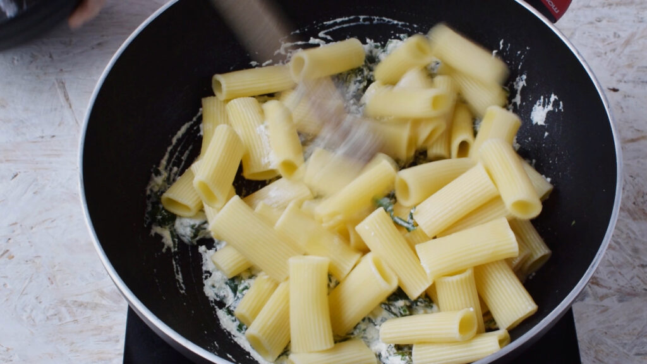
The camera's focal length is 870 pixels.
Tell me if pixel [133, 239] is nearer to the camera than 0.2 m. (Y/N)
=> N.
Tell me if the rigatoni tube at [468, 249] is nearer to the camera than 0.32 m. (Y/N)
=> N.
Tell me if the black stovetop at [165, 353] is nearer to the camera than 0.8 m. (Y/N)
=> Y.
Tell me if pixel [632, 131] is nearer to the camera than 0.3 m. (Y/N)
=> N.
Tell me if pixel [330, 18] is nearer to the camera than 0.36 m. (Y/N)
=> N.
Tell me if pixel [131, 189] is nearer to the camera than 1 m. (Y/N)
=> Y.
